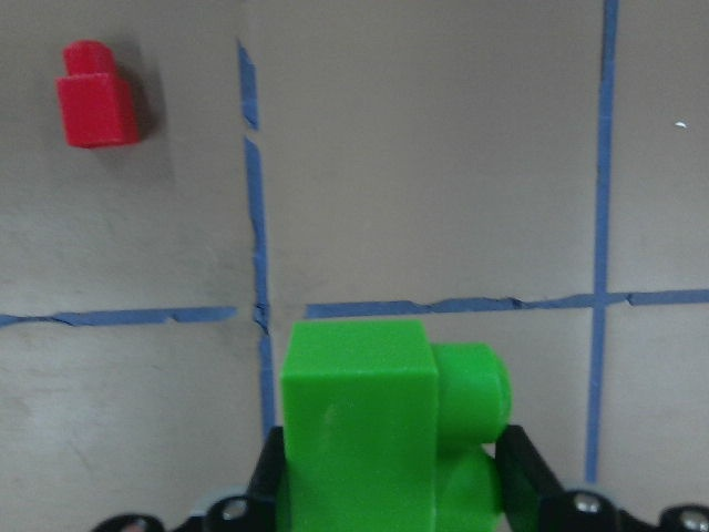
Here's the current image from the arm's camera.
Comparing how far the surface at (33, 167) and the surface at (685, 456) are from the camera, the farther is the surface at (685, 456).
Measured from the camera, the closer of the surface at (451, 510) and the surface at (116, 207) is the surface at (451, 510).
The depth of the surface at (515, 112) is thirty-four centimetres.
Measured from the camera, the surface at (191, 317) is thirty-five centimetres away.
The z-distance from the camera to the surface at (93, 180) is thirty-three centimetres.
